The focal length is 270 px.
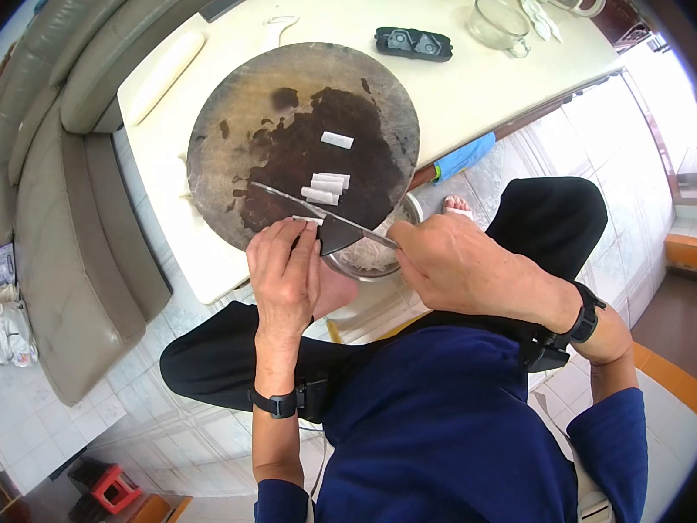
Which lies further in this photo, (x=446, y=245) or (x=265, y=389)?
(x=265, y=389)

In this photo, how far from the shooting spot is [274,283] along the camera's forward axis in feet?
0.849

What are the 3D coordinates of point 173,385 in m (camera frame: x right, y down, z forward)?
(-0.293, 0.207, 0.344)

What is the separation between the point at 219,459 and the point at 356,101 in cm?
160.4

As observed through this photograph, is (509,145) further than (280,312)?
Yes

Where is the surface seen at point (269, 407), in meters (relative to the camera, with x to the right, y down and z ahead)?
(-0.098, 0.183, 0.290)

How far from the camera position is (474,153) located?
63.1 cm

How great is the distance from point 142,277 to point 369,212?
88.2 centimetres

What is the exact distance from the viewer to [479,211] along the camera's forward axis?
782mm

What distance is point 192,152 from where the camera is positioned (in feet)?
1.031

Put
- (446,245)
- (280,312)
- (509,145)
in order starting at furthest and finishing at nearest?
(509,145) → (280,312) → (446,245)

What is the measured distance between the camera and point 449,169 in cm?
65.1

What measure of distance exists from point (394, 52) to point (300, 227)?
0.993ft

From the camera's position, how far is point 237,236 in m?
0.317

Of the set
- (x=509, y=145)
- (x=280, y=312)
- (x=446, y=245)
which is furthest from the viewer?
(x=509, y=145)

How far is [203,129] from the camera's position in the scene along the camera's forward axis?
1.013ft

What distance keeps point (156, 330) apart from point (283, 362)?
1.005 metres

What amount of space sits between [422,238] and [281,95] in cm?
26.8

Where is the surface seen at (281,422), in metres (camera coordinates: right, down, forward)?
(-0.085, 0.209, 0.294)

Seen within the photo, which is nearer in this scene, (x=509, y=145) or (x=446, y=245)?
(x=446, y=245)

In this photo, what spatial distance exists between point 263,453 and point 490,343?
350mm

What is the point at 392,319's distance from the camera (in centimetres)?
83.4

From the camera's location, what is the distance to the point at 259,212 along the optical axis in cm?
31.5
